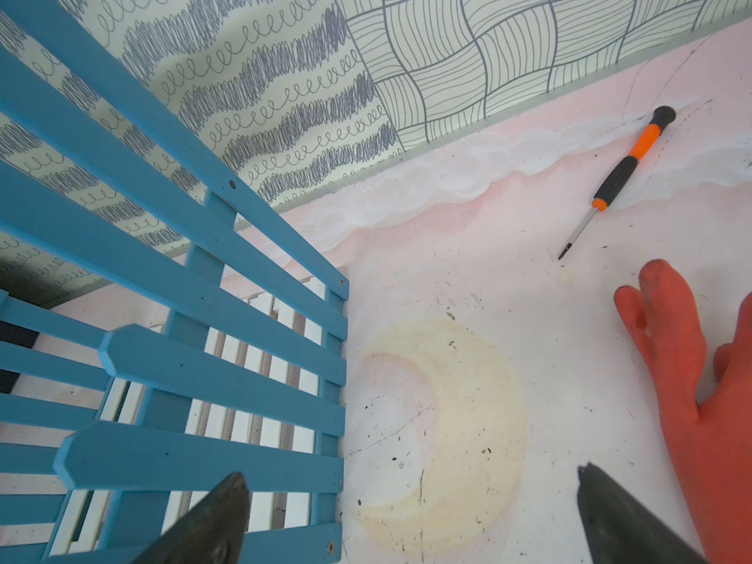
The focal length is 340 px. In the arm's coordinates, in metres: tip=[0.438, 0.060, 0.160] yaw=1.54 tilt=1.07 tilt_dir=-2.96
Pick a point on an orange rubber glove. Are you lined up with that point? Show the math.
Orange rubber glove: at (735, 418)
Where the gripper would land if lowered straight down: (494, 512)
Offset right in the picture: about 0.123 m
Offset up in the picture: about 0.033 m
Picture right, in the arm's axes = (cos(yaw), sin(yaw)) = (cos(1.54), sin(1.54)) = (0.031, 1.000)
Picture up, in the arm's axes = (-sin(yaw), cos(yaw)) = (-1.000, 0.031)
Move = offset right * picture right + offset up * picture up = 0.123 * (0.031, 1.000) + 0.033 * (-1.000, 0.031) = (-0.029, 0.124) m
New position = tip + move = (0.438, 0.060) + (-0.029, 0.124) = (0.409, 0.184) m
Length of the move = sqrt((-0.029)^2 + 0.124^2) = 0.127 m
Lined up (within 0.02 m)? 0.127 >= 0.02, so no
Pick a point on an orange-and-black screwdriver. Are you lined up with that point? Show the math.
Orange-and-black screwdriver: at (619, 173)
Where the gripper would land if lowered straight down: (494, 512)
Offset right in the picture: about 0.126 m
Offset up in the picture: about 0.206 m
Picture right, in the arm's axes = (cos(yaw), sin(yaw)) = (cos(1.54), sin(1.54)) = (0.031, 1.000)
Picture up, in the arm's axes = (-sin(yaw), cos(yaw)) = (-1.000, 0.031)
Move = offset right * picture right + offset up * picture up = 0.126 * (0.031, 1.000) + 0.206 * (-1.000, 0.031) = (-0.202, 0.132) m
New position = tip + move = (0.438, 0.060) + (-0.202, 0.132) = (0.236, 0.192) m
Length of the move = sqrt((-0.202)^2 + 0.132^2) = 0.241 m
Lined up (within 0.02 m)? 0.241 >= 0.02, so no
